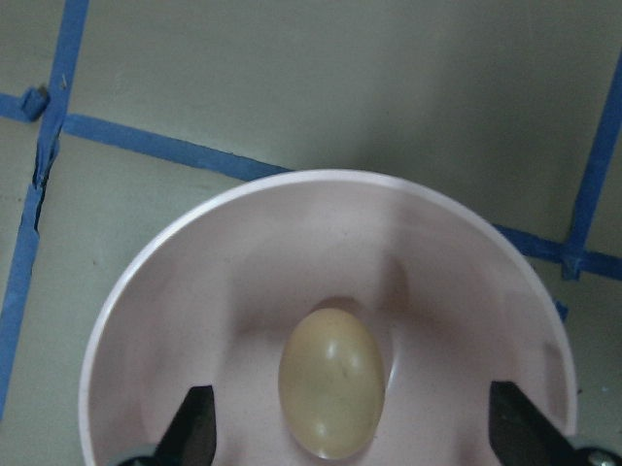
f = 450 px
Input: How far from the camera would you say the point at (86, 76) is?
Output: 0.192 metres.
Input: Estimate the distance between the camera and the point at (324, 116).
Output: 0.195 metres.
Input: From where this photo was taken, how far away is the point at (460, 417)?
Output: 0.180 metres.
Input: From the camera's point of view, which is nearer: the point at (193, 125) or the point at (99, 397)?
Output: The point at (99, 397).
